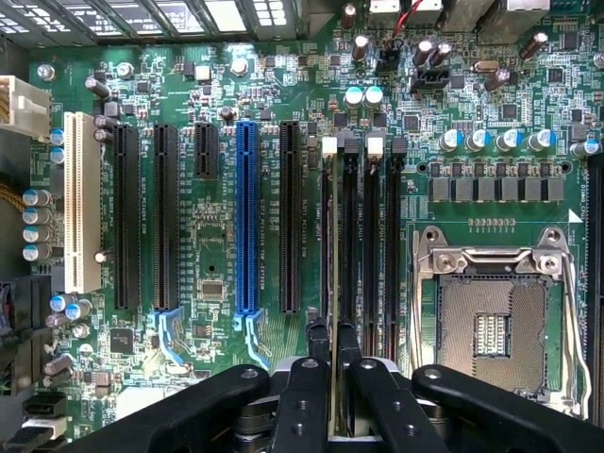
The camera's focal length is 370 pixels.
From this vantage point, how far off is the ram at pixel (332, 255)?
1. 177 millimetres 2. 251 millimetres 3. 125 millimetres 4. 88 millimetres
1

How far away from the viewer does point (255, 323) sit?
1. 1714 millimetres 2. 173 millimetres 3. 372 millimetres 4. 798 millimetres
2

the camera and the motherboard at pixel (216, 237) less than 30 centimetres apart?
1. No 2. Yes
2

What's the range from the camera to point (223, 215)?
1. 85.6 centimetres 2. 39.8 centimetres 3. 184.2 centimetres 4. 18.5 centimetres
4

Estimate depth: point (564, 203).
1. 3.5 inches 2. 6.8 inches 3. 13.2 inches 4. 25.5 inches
2

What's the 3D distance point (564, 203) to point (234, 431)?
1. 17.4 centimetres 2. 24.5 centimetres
1

